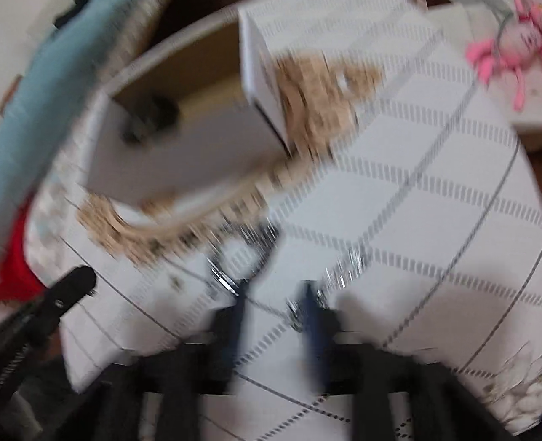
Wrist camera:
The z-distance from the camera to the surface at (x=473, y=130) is 14.7 cm.
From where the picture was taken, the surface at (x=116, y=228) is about 26.2 cm away.
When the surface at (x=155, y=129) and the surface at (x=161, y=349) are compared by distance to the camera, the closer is the surface at (x=161, y=349).
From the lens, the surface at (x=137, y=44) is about 55.0 cm away.
